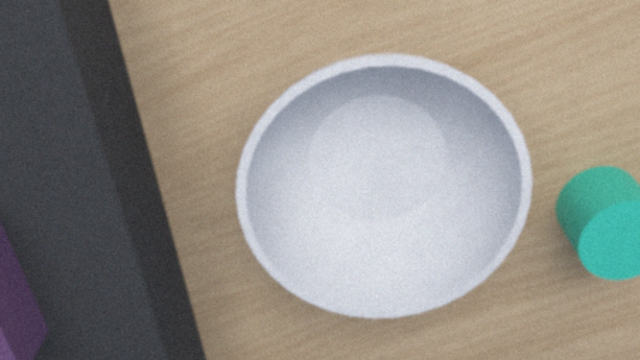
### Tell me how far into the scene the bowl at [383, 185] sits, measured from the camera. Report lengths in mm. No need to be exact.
250

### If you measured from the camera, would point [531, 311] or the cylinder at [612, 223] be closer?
cylinder at [612, 223]

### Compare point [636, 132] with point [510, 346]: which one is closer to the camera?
point [636, 132]

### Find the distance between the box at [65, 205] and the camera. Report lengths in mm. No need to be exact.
213

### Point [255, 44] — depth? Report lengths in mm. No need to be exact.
232

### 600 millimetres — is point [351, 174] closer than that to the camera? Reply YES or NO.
YES

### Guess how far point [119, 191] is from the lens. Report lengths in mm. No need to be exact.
214

